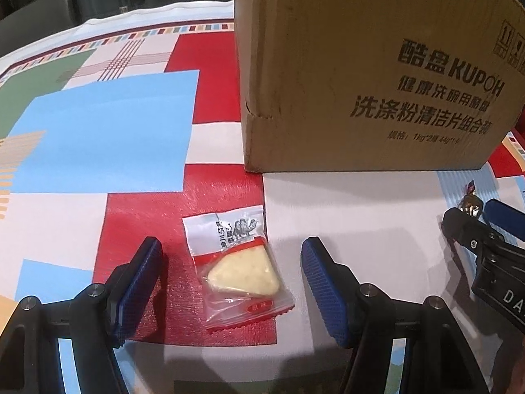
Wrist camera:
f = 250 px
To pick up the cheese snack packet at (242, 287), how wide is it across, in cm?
3.7
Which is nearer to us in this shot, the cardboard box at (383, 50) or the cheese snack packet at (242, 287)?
cardboard box
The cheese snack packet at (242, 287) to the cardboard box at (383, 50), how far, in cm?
12.3
